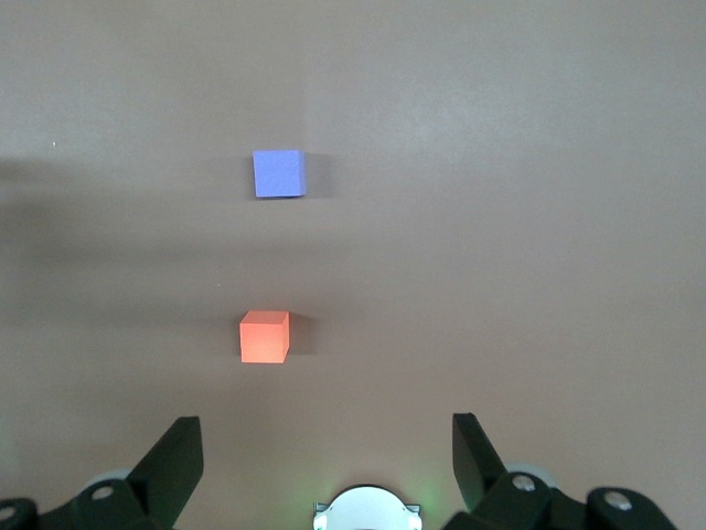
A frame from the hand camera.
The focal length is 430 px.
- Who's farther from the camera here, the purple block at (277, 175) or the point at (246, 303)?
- the point at (246, 303)
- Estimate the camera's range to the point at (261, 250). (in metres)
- 0.648 meters
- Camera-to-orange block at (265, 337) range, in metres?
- 0.614 meters
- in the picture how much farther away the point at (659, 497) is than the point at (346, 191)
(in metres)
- 0.102 meters
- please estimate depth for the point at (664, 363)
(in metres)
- 0.674 meters
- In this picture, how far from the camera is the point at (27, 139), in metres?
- 0.617 meters
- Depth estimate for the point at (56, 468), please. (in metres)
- 0.740 meters
